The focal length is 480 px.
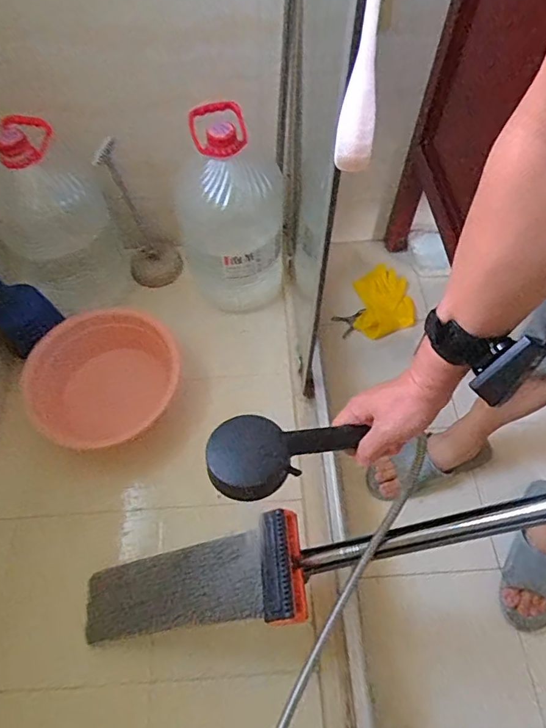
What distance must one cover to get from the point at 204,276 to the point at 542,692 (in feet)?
3.510

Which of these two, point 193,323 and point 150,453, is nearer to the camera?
point 150,453

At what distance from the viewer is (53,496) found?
1061 millimetres

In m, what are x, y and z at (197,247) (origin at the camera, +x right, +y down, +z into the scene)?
(-0.168, -0.261, 1.059)

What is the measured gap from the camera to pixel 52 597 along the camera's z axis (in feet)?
3.198

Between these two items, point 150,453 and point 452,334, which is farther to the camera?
point 150,453

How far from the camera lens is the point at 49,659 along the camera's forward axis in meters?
0.913

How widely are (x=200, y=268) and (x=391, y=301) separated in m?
0.513

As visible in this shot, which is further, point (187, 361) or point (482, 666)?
point (187, 361)

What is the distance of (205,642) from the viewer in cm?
87.0

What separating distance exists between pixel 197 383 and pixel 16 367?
43.4 cm

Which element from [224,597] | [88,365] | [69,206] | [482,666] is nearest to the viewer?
[224,597]

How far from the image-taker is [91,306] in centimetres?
125.5

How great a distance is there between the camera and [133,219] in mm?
1205

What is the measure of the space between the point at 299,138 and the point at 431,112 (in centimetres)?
28.2

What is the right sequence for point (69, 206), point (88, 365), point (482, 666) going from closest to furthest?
point (482, 666) < point (69, 206) < point (88, 365)

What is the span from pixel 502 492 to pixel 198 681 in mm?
712

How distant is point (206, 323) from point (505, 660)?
36.77 inches

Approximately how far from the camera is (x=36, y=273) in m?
1.101

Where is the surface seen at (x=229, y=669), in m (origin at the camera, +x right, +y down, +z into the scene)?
(-0.078, 0.543, 0.874)

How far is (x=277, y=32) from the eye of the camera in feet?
3.052

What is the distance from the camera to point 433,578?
3.186 ft

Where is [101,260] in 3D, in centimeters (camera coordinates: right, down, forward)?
(-43.6, -26.5, 120.6)
